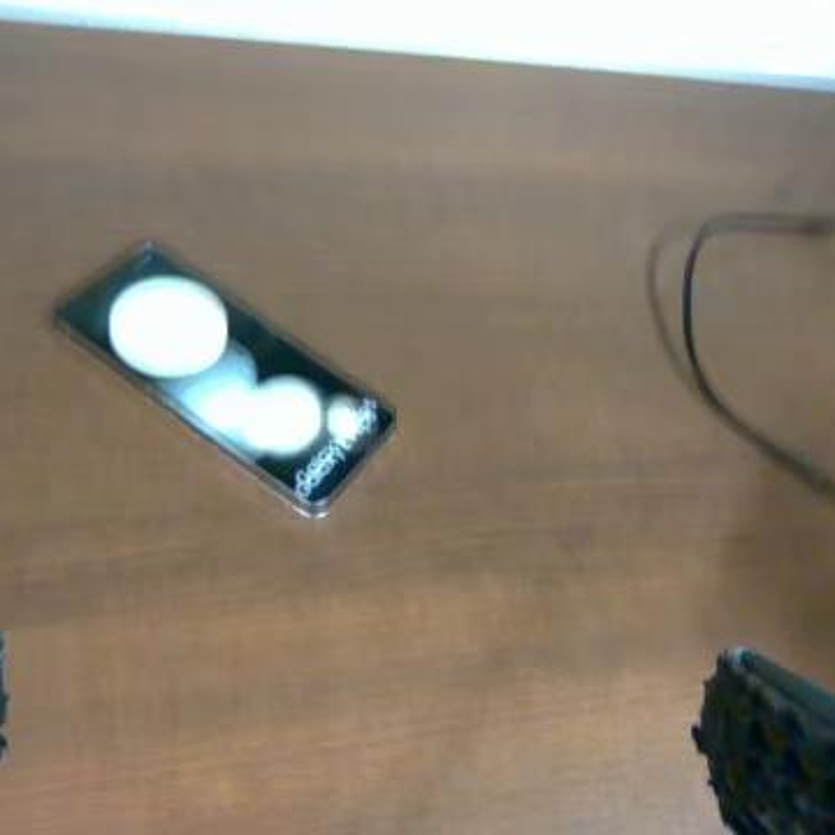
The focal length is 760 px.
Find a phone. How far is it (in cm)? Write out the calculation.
Position in the image: (298, 420)
Edge pixels: (102, 273), (359, 468)
Size in pixels = √((359 − 102)² + (468 − 273)²) = 323 px
Physical size ≈ 16.6 cm
Depth = focal length × physical size ÷ size in pixels = 760 × 16.6 ÷ 323 = 39.1 cm
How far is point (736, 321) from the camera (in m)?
0.47
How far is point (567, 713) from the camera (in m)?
0.31
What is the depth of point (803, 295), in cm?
49.6
